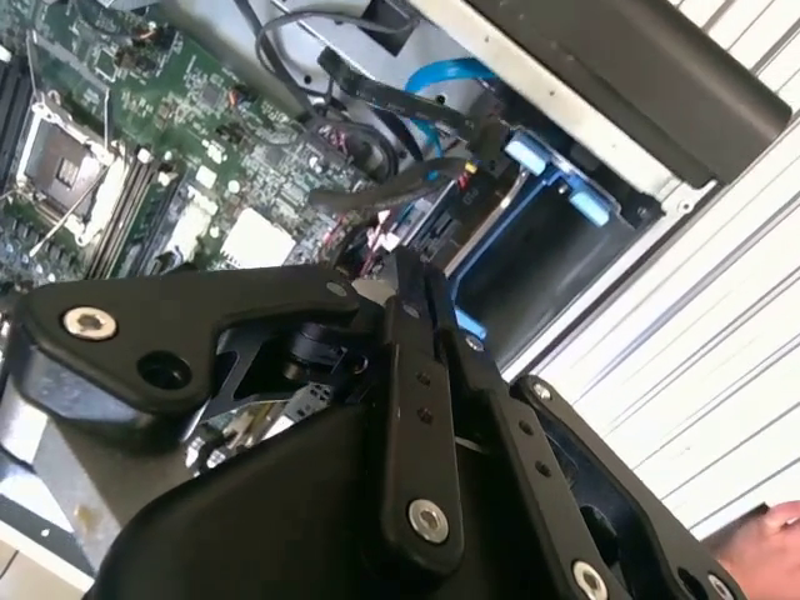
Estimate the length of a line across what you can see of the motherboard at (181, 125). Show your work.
Actual size ≈ 16.4 cm
Edges: (181, 33), (181, 263)
Size in pixels = 263 - 33 = 230 px
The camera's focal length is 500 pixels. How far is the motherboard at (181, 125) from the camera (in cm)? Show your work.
Depth = focal length · actual size / size in pixels = 500 · 16.4 / 230 = 35.7 cm
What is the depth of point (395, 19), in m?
0.228
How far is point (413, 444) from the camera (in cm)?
7.7
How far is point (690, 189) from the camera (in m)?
0.170
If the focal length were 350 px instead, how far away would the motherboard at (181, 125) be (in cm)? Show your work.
Depth = focal length · actual size / size in pixels = 350 · 16.4 / 230 = 25.0 cm
